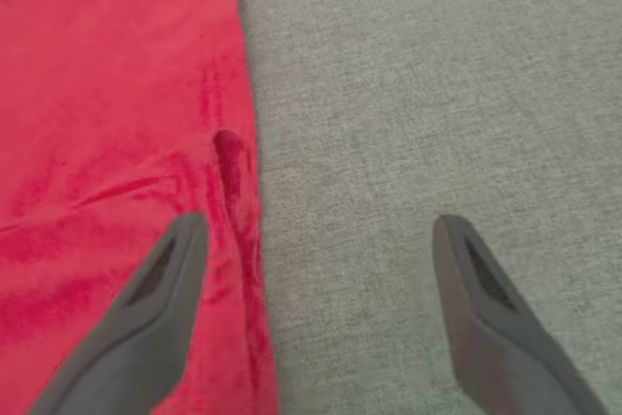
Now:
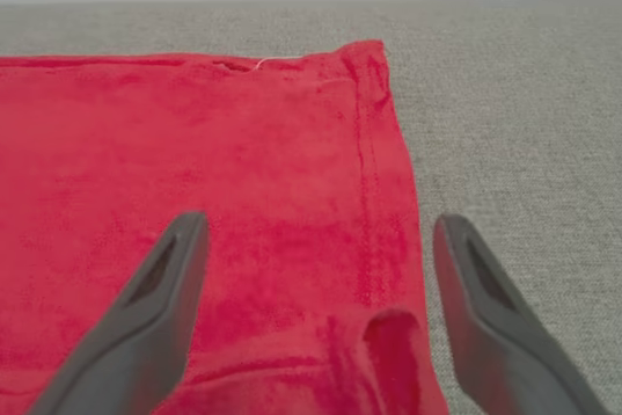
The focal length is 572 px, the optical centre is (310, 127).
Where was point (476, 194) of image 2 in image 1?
[402, 144]
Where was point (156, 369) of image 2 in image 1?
on the gripper
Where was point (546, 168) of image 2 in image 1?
[480, 92]
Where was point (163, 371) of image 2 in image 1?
on the gripper
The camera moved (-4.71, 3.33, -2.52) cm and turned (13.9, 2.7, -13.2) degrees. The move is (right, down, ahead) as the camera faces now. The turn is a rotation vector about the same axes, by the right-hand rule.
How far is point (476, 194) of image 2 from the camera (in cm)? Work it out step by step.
Match in image 1: (402, 144)
Lens distortion: small
With the camera's turn undone = (402, 144) rotated by (-13.9, -2.7, 13.2) degrees = (355, 304)
Disparity in x = 355 - 476 = -121 px
Pixels from centre = 355 - 310 = 45 px
Depth = (focal length * move right - pixels from centre * move ahead) / disparity = (572 * (-4.71) - 45 * (-2.52)) / (-121) = (-2694.12 - (-113.4)) / (-121) = -2580.72 / (-121) = 21.3 cm
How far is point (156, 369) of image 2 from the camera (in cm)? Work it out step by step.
Match in image 1: it moves with the camera, so can't triangulate
Estimated depth ≈ 7.9 cm
